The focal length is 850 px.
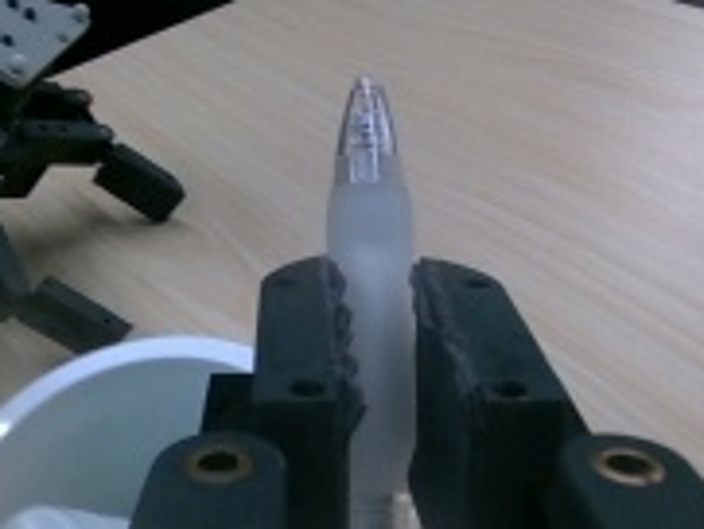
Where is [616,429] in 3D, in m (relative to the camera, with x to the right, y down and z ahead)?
(0.088, 0.055, 0.287)

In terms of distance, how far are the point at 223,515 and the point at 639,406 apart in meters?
0.259

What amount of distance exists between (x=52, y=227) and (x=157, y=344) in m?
0.242

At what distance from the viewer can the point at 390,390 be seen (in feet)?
0.309

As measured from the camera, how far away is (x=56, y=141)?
37.0 cm

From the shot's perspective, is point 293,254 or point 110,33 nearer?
point 293,254

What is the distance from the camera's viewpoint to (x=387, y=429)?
0.304ft

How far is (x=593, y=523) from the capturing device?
0.064 meters

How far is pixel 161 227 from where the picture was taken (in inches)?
16.11

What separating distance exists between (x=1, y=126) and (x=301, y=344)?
0.272 metres

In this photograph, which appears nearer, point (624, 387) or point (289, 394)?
point (289, 394)

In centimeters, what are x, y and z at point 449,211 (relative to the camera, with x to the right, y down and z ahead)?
(4.4, -2.4, 39.5)

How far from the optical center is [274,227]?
0.401 metres

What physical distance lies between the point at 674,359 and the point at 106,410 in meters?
0.206

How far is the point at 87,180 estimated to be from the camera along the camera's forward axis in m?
0.451

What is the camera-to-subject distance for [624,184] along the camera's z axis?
0.397 m

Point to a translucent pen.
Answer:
(371, 231)

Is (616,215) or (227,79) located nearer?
(616,215)
